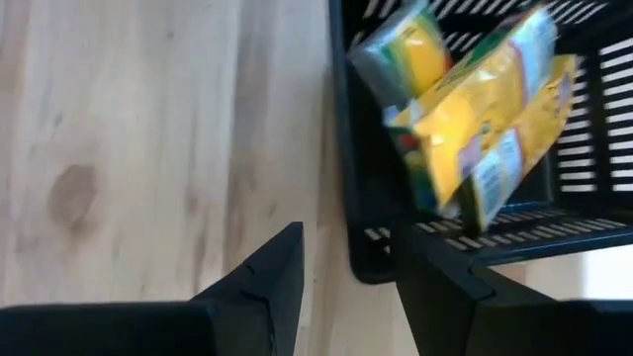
Prompt: Hit the yellow packet @ (501, 169) sideways toward the farthest side edge of the frame. Which way is that, left or right?
Response: left

Prompt: Of right or left, which half of the picture contains the yellow packet @ (501, 169)?
Response: right

